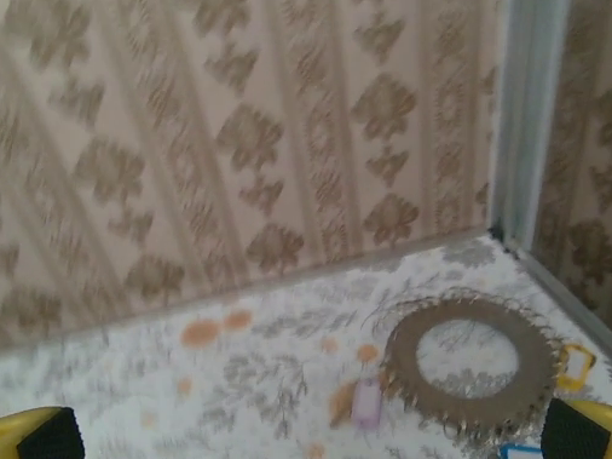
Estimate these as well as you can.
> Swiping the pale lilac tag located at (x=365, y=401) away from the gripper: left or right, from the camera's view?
right
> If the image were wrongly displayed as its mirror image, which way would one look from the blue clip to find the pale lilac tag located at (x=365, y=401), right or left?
right
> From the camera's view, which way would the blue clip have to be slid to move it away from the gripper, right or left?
right
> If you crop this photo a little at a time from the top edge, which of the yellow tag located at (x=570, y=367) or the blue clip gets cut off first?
the yellow tag
